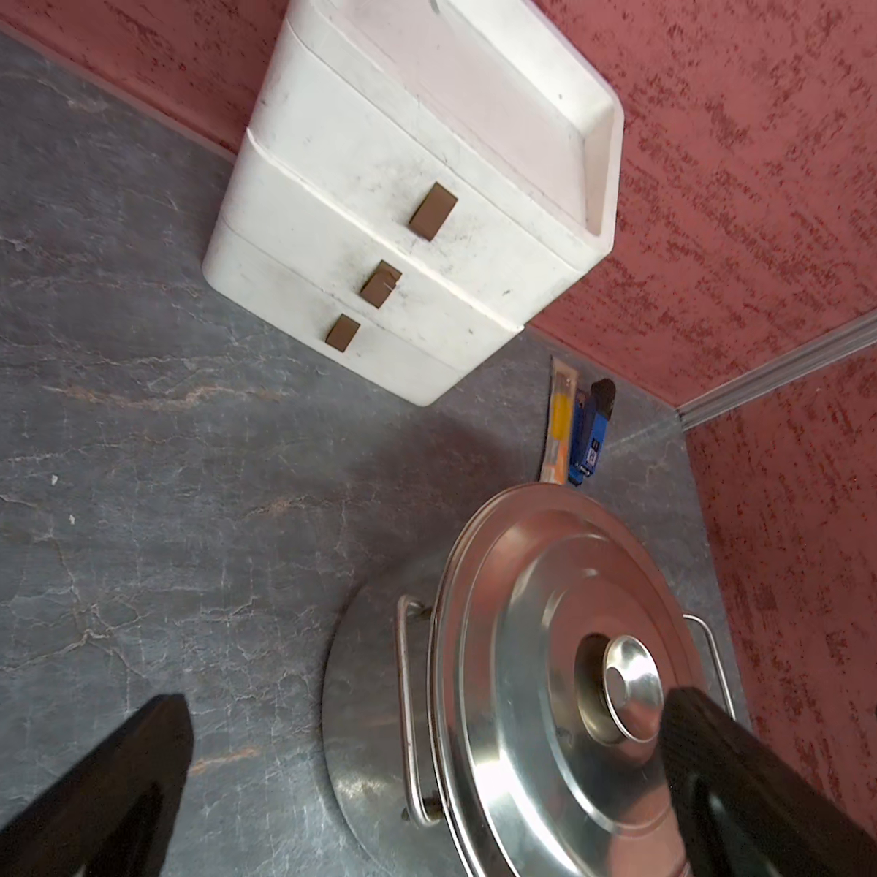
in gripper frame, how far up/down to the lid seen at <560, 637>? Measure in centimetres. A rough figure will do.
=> down 15 cm
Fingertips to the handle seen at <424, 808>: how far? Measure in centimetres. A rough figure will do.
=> ~21 cm
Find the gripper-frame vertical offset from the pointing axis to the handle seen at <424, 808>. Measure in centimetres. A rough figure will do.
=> down 19 cm
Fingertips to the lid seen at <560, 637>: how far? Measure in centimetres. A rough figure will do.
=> ~23 cm
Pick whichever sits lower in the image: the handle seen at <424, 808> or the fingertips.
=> the handle seen at <424, 808>
